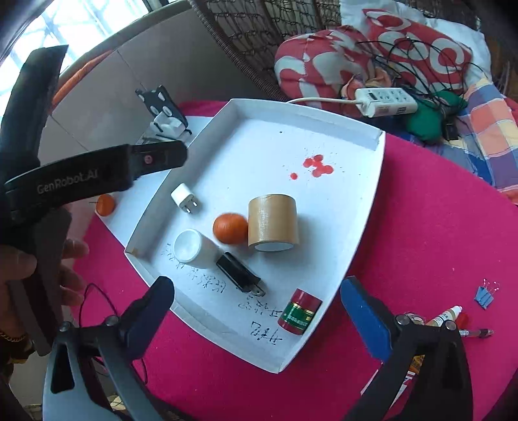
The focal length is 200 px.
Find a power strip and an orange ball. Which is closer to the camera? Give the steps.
Power strip: pixel (380, 101), depth ~ 22.6 cm
Orange ball: pixel (230, 227), depth ~ 20.0 cm
Comparison: 20.0 < 22.6
Closer: orange ball
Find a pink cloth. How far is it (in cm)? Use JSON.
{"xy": [411, 252], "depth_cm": 16.5}
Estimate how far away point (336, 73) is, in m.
0.24
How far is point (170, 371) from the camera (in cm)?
18.4
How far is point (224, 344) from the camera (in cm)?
15.4
